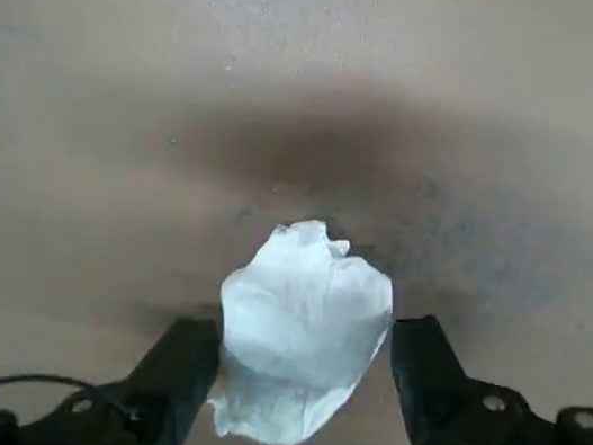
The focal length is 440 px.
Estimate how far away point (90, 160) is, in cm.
15.0
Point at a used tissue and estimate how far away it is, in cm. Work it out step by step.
Position in the image: (304, 317)
Edges: (221, 290), (352, 392)
Apparent span = sqrt((352 - 221)^2 + (392 - 290)^2) = 166 px
Actual span: about 5.2 cm
Depth = focal length * actual span / apparent span = 440 * 5.2 / 166 = 13.8 cm
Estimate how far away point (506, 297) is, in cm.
16.4
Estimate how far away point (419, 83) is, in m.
0.145
